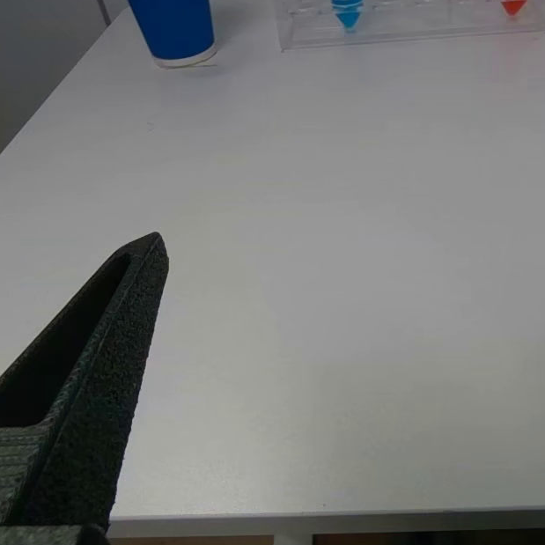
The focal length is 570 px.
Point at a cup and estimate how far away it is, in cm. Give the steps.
Location: (184, 3)
Edge pixels: (133, 11), (208, 1)
Size in pixels = sqrt((208 - 133)^2 + (11 - 1)^2) = 76 px
Physical size ≈ 6.4 cm
Depth = focal length * physical size / size in pixels = 570 * 6.4 / 76 = 48.0 cm
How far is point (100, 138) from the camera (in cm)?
44.4
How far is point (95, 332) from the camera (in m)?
0.092
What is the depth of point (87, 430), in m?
0.082
